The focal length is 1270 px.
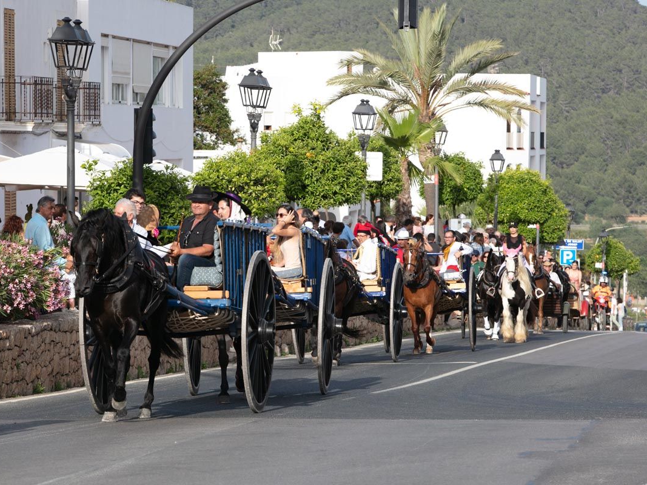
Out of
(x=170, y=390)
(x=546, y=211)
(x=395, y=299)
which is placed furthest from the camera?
(x=546, y=211)

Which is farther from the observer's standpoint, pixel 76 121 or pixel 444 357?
pixel 76 121

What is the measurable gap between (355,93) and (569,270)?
10.3 metres

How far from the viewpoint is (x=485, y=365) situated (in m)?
19.1

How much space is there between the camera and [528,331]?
31.6m

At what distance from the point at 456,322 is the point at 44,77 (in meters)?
12.9

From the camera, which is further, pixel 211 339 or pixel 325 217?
pixel 325 217

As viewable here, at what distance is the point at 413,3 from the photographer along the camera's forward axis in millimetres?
20054

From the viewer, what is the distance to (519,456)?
359 inches

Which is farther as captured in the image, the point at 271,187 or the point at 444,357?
the point at 271,187

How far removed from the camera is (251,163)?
81.5 ft

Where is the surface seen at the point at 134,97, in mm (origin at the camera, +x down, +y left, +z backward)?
(-4478, 5814, -39065)

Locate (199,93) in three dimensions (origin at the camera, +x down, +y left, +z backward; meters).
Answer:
(-8.16, 6.79, -69.22)

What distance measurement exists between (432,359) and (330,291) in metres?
6.94

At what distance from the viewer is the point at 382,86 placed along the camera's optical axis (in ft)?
131

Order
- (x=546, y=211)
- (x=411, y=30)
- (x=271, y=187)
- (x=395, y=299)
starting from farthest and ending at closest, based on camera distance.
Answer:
(x=546, y=211)
(x=411, y=30)
(x=271, y=187)
(x=395, y=299)

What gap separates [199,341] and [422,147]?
2544cm

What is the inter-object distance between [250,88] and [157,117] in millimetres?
15687

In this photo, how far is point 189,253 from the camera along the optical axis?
468 inches

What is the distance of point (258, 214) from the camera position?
25.1 metres

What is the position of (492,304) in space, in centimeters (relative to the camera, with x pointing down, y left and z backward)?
(127, -349, -2625)

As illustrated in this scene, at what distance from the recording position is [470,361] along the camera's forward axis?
19824 mm

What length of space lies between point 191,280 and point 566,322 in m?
24.3
